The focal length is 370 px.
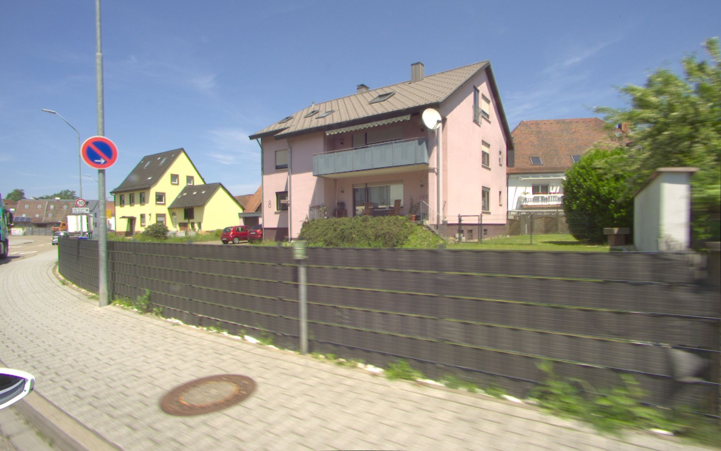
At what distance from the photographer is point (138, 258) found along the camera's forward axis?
6.70 metres

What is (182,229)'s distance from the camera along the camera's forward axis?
4678 cm

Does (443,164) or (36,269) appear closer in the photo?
(36,269)

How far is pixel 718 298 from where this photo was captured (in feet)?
7.57

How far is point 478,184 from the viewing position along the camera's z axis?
74.9ft

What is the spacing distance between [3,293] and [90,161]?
15.3 feet

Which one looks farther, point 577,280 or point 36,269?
point 36,269

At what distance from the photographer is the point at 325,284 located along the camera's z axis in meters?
3.99

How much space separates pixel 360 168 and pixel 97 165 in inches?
530

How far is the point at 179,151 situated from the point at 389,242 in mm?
47299

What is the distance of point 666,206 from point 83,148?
9648 millimetres

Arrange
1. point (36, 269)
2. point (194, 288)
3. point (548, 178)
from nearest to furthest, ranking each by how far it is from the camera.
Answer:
point (194, 288)
point (36, 269)
point (548, 178)

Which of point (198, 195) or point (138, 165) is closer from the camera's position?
point (198, 195)

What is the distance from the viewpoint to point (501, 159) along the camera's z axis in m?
27.5

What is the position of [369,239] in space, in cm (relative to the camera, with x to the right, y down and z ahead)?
(38, 30, 1668)

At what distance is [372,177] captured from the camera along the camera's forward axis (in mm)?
21254

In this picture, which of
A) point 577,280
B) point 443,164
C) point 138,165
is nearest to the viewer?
point 577,280

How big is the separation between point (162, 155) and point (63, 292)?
5336 centimetres

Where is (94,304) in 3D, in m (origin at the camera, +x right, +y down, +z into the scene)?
(-5.16, 1.35, 7.12)

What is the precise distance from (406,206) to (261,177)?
12509 millimetres

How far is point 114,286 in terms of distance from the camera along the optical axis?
744 cm

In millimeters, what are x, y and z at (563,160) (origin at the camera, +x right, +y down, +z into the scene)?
(21953, -7523, 40023)

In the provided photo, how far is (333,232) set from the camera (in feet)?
59.0
